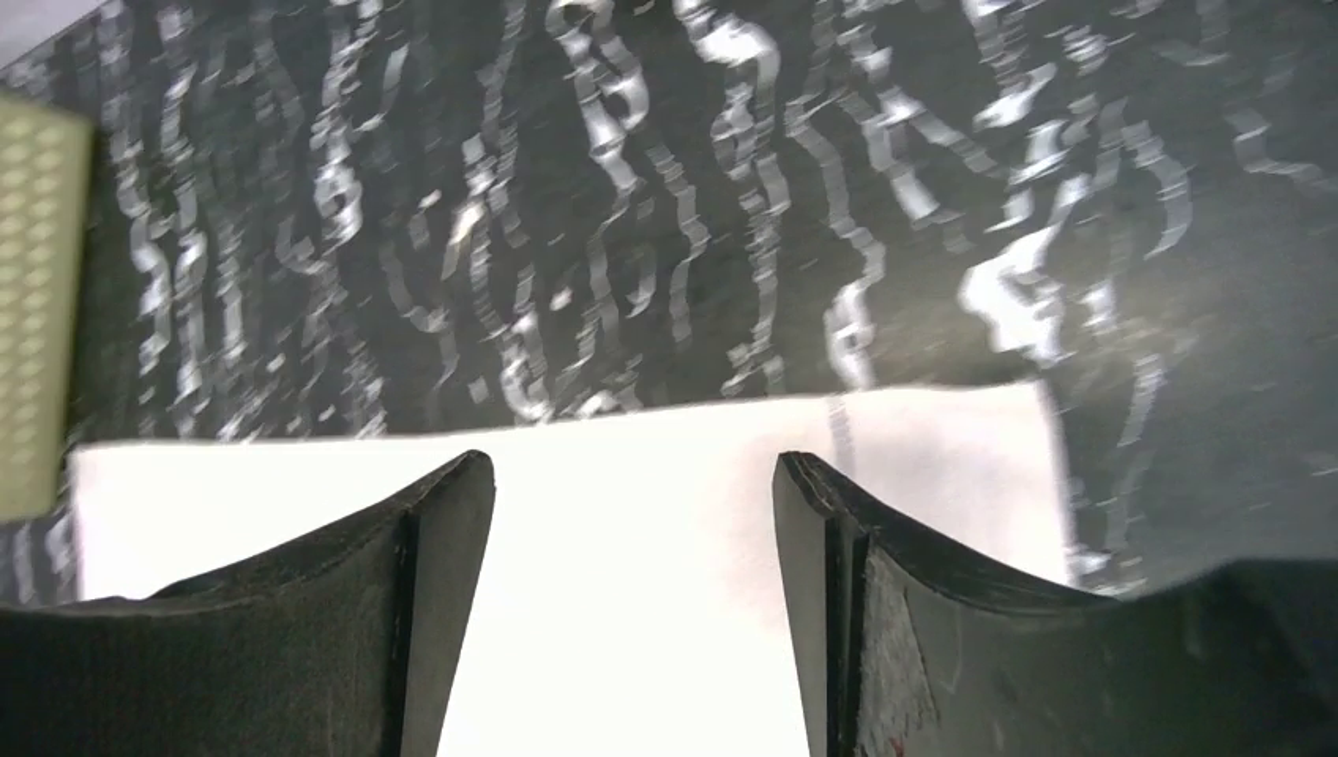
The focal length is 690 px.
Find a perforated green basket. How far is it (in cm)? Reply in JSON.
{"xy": [43, 134], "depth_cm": 42.3}
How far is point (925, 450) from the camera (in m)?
0.231
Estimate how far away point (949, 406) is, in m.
0.228
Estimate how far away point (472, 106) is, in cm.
31.3
